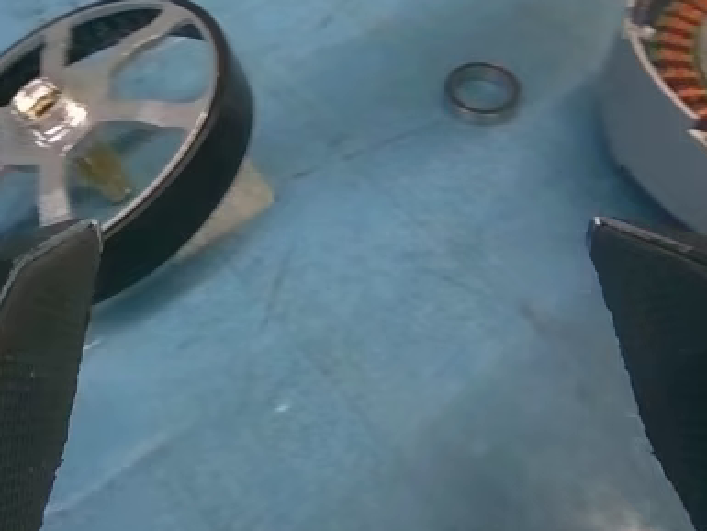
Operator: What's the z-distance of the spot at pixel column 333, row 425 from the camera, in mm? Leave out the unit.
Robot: 145
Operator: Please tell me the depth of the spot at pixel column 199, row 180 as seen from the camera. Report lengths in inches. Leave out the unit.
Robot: 5.5
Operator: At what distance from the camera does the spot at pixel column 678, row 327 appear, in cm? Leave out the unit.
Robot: 8.6
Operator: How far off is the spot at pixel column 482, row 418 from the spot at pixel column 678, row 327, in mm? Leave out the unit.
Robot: 65
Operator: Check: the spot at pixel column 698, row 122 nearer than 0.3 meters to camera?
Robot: yes
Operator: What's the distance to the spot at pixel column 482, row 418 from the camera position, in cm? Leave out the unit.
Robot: 14.6
